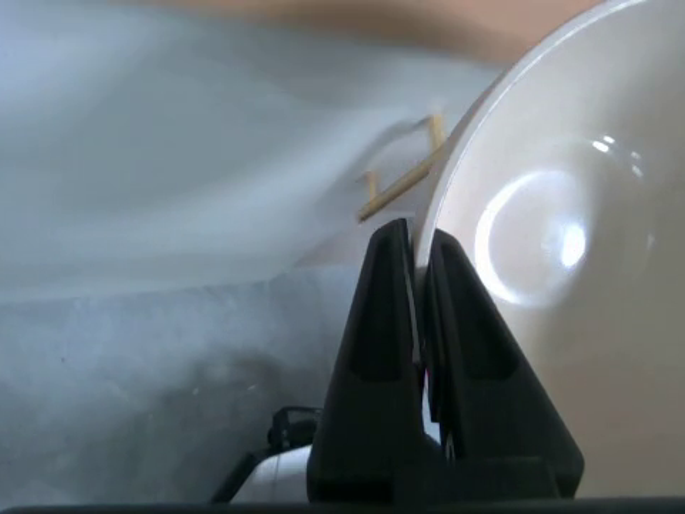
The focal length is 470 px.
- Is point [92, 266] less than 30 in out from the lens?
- Yes
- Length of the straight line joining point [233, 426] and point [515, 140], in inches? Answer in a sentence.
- The vector from point [233, 426] to point [515, 140] has a length of 33 in.
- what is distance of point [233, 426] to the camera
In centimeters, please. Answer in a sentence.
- The range from the camera to point [233, 426] is 86 cm.
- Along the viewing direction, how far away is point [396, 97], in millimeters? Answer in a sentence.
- The depth of point [396, 97] is 234 mm.
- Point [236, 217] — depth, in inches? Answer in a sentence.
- Point [236, 217] sits 16 in from the camera.
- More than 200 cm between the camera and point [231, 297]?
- No
